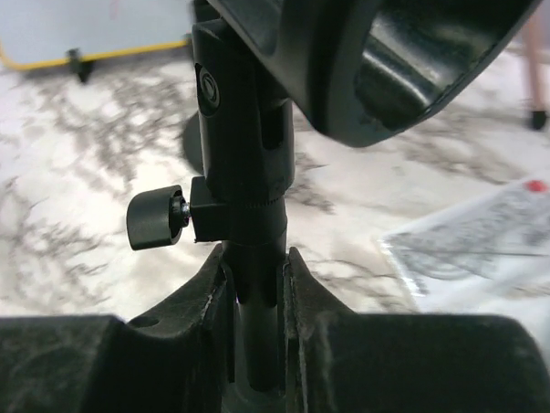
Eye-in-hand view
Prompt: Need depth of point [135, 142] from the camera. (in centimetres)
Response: 39.9 cm.

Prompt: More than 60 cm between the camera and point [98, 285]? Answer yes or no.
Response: No.

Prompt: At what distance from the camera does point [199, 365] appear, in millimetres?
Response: 61 mm.

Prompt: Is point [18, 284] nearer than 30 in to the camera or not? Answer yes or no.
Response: Yes.

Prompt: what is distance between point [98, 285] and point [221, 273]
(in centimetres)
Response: 23.9 cm.

